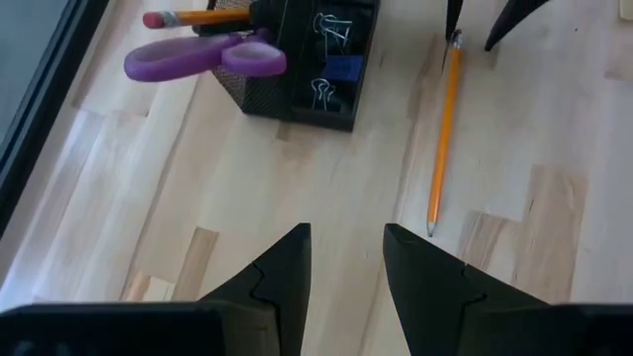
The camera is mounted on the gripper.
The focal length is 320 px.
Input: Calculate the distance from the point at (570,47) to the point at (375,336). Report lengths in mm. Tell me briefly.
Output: About 320 mm.
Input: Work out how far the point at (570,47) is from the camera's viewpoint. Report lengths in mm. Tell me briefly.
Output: 299 mm, roughly.
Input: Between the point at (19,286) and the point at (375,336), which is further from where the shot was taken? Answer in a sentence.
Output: The point at (19,286) is further.
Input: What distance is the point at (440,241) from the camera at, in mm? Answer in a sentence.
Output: The depth is 275 mm.
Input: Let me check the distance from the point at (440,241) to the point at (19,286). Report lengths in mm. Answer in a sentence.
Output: It comes to 398 mm.
